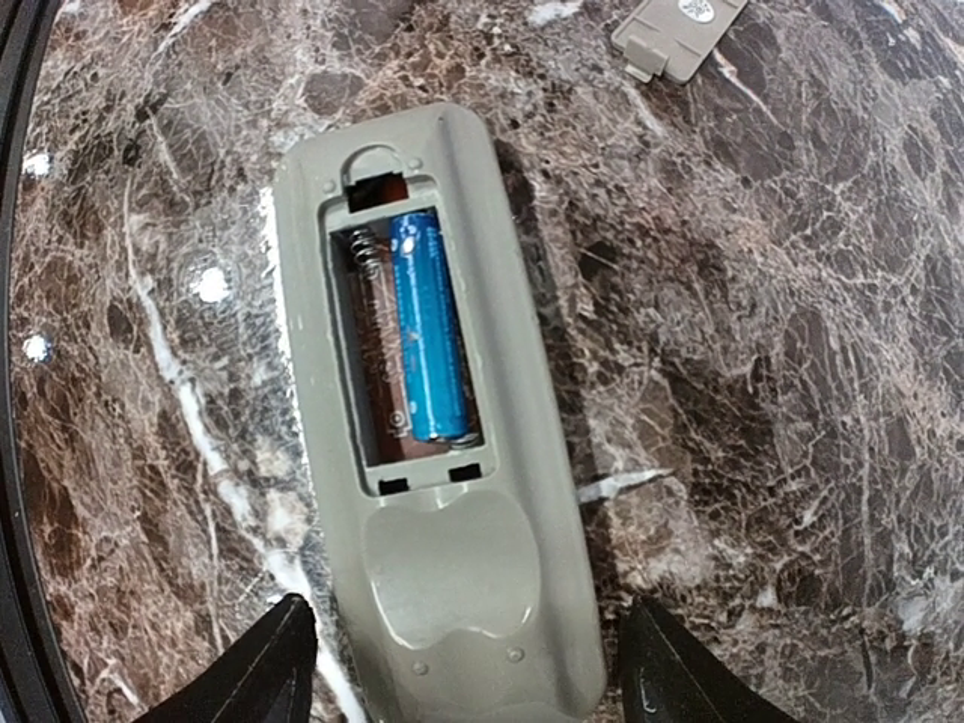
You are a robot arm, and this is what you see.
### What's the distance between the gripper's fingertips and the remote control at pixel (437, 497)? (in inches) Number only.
1.2

